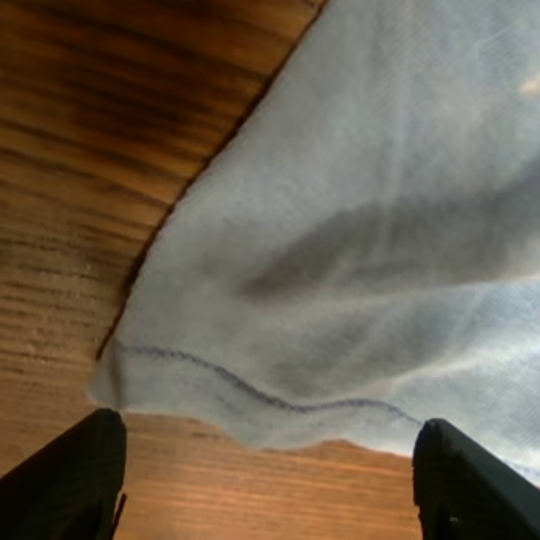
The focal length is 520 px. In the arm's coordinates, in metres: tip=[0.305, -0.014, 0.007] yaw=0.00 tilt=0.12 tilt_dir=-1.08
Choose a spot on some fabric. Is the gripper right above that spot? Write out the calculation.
Fabric: at (467, 244)
Spot straight below the gripper: (265, 374)
Error right in the picture ≈ 0.037 m
Error up in the picture ≈ 0.031 m
Picture right, in the arm's axes = (cos(yaw), sin(yaw)) = (cos(0.00), sin(0.00)) = (1.000, 0.000)
Picture up, in the arm's axes = (-sin(yaw), cos(yaw)) = (0.000, 1.000)
Move = error right × picture right + error up × picture up = 0.037 × (1.000, 0.000) + 0.031 × (0.000, 1.000) = (0.037, 0.031) m
Target = tip + move = (0.305, -0.014) + (0.037, 0.031) = (0.342, 0.017) m
Length of the move = √(0.037² + 0.031²) = 0.048 m
Lined up (within 0.02 m)? 0.048 ≥ 0.02, so no
